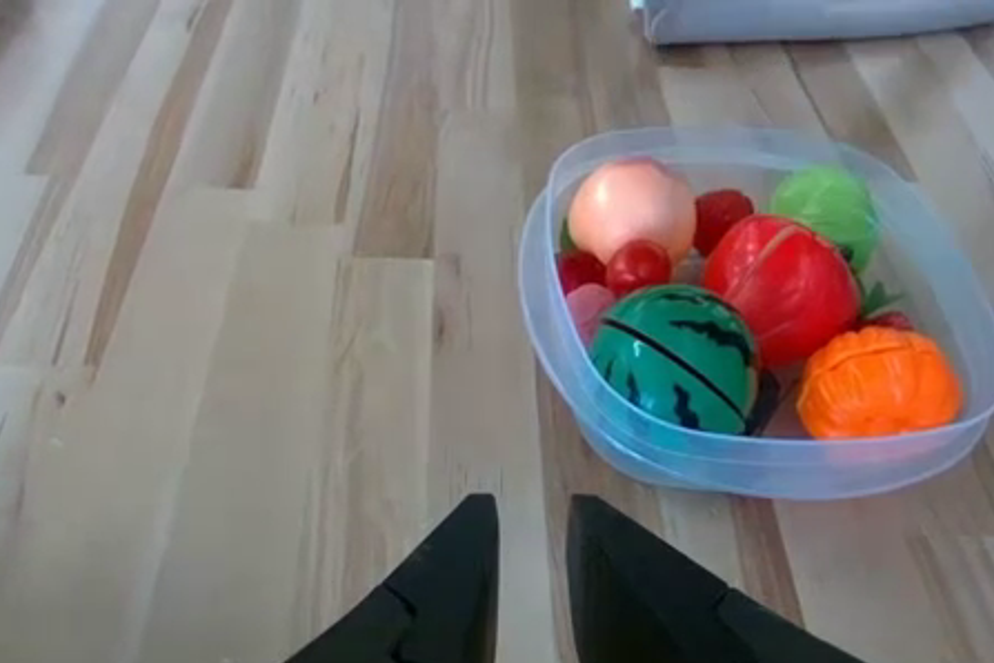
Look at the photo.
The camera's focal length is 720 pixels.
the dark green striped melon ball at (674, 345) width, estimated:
5.7 cm
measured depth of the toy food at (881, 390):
23.9 cm
